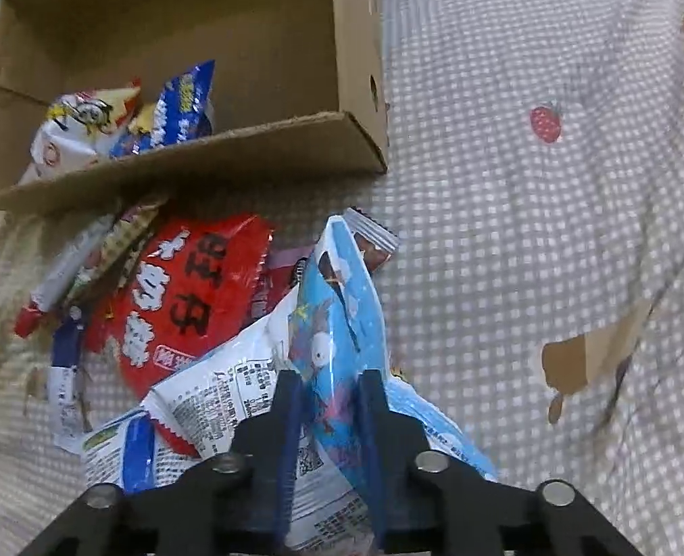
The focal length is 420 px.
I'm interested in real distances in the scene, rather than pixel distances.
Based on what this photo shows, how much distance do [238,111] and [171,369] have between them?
0.160 m

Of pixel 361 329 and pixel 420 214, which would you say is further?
pixel 420 214

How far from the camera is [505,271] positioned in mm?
175

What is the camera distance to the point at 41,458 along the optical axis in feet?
0.651

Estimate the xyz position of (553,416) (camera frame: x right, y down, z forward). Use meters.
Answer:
(0.089, 0.058, 0.152)

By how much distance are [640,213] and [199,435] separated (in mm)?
215

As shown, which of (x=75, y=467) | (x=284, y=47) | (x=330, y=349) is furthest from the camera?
(x=284, y=47)

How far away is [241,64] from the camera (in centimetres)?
23.8

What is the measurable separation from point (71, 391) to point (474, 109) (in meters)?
0.278

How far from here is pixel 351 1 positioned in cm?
14.1

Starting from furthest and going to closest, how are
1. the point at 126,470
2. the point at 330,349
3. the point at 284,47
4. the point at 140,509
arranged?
the point at 284,47
the point at 126,470
the point at 330,349
the point at 140,509

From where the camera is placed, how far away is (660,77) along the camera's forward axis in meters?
0.171

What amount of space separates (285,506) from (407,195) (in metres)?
0.162

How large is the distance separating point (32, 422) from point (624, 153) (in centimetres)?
38.5

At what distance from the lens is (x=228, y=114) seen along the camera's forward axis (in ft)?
0.779

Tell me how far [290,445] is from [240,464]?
0.014m

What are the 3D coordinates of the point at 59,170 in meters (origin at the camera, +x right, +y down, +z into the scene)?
(-0.175, -0.067, 0.209)

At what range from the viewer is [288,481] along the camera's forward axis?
7.8 centimetres

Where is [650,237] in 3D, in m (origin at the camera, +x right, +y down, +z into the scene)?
(0.143, -0.019, 0.154)

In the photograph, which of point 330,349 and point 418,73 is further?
point 418,73

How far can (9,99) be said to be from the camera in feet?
0.736

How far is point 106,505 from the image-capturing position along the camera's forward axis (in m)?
0.059
